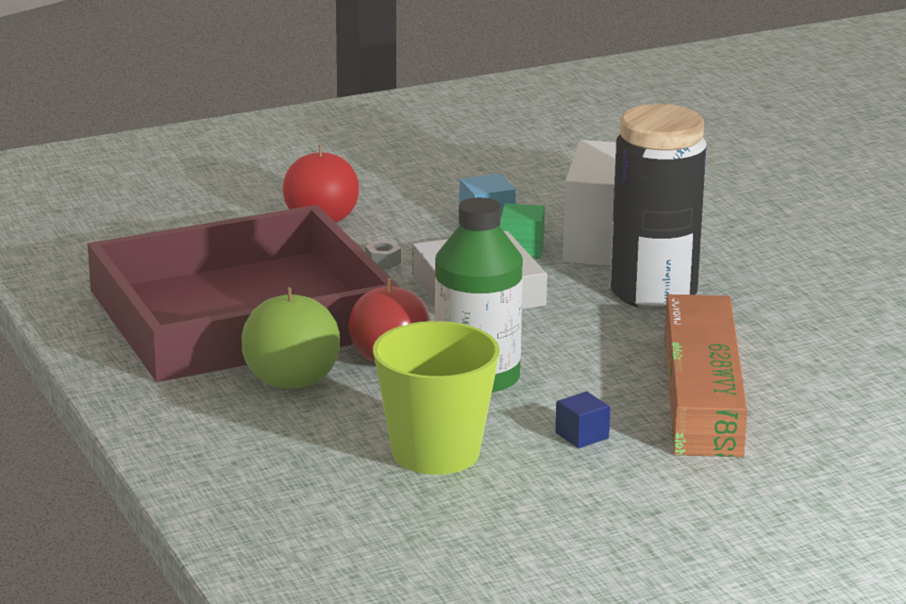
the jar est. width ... 0.2 ft
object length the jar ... 0.5 ft
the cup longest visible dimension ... 0.3 ft
